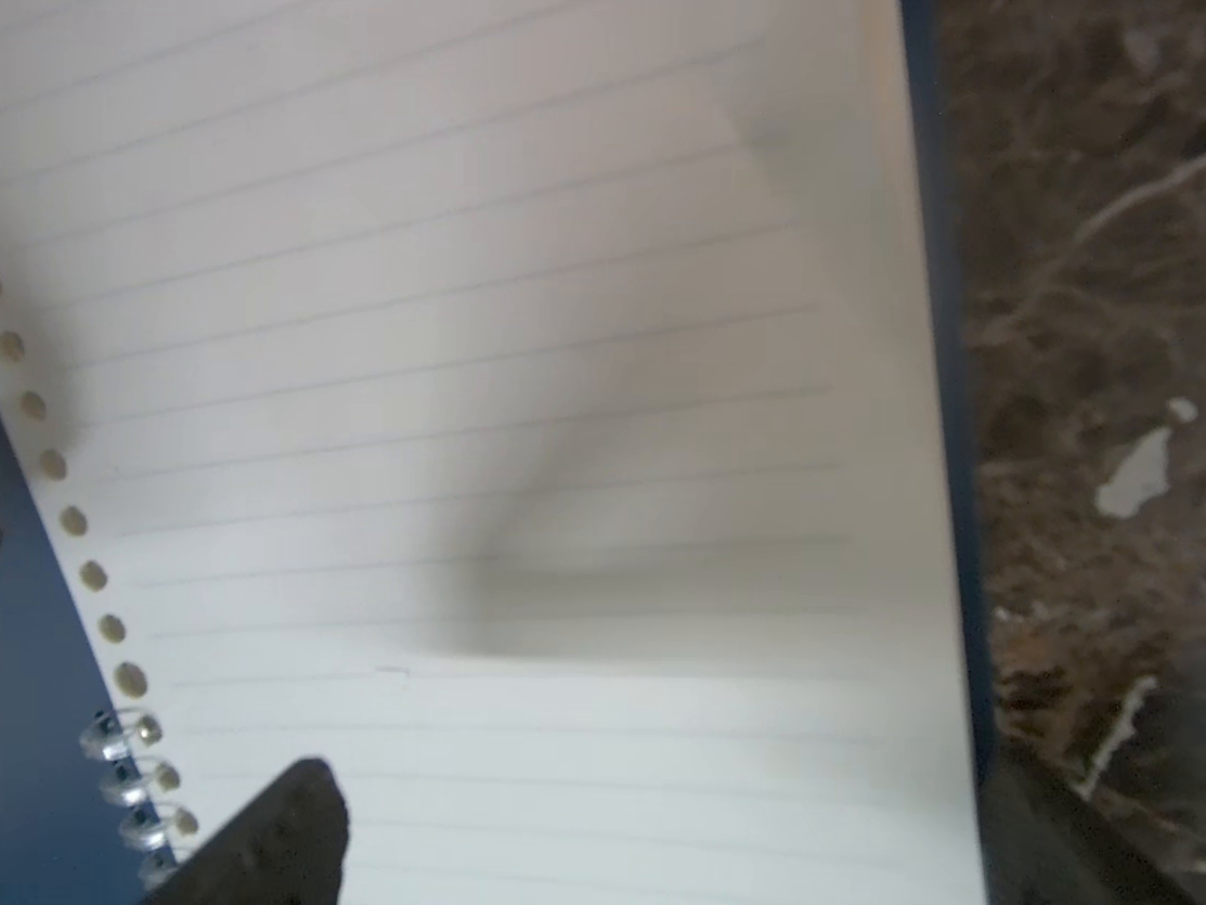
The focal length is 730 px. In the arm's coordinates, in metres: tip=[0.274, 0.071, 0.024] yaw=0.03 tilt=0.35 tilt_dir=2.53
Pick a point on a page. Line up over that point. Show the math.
Page: at (413, 188)
Going straight down, the gripper lands at: (689, 720)
Gap right in the image ≈ -0.037 m
Gap up in the image ≈ 0.072 m
Image right, in the arm's axes = (cos(yaw), sin(yaw)) = (cos(0.03), sin(0.03)) = (1.000, 0.030)
Image up, in the arm's axes = (-sin(yaw), cos(yaw)) = (-0.030, 1.000)
Move = gap right × image right + gap up × image up = -0.037 × (1.000, 0.030) + 0.072 × (-0.030, 1.000) = (-0.039, 0.071) m
Target = tip + move = (0.274, 0.071) + (-0.039, 0.071) = (0.235, 0.142) m
Distance to move = √((-0.039)² + 0.071²) = 0.081 m
Lined up already (within 0.02 m)? 0.081 ≥ 0.02, so no
